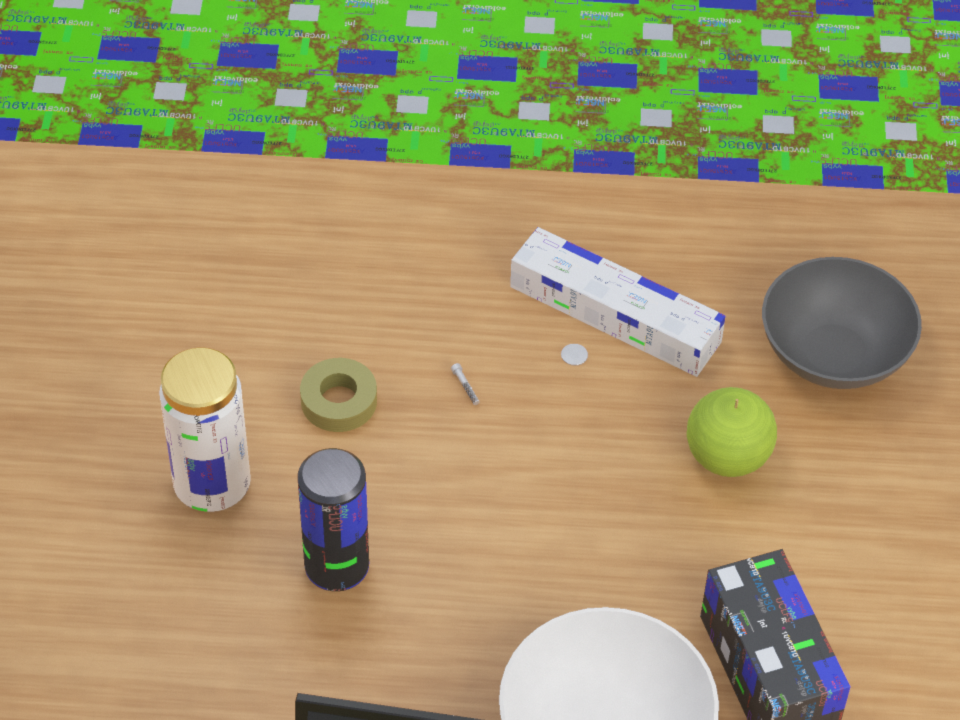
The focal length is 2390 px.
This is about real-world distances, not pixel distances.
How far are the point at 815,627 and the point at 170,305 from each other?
653 millimetres

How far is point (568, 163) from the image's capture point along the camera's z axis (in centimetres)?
306.1

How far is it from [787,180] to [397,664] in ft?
4.347

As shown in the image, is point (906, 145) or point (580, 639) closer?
point (580, 639)

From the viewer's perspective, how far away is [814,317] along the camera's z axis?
2.115m

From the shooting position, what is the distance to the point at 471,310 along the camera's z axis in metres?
2.121

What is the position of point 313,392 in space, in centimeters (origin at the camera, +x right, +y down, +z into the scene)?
(-14.2, 2.8, 203.8)

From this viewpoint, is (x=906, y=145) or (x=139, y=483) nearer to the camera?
(x=139, y=483)

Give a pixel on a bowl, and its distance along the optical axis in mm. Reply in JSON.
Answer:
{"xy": [841, 322], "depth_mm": 2113}

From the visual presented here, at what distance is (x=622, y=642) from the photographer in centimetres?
188.7

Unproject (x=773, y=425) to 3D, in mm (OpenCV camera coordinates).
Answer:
(244, 54, 1983)

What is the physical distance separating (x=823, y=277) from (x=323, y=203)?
0.461 meters

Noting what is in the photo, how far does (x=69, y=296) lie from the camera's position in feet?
6.966

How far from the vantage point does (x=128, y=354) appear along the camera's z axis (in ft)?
6.839

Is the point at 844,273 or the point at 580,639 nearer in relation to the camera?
the point at 580,639

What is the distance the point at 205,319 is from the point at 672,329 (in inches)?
16.22

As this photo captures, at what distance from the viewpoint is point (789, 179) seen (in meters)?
3.050

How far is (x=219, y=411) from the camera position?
1883mm

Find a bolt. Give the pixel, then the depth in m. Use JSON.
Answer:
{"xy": [464, 382], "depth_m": 2.062}
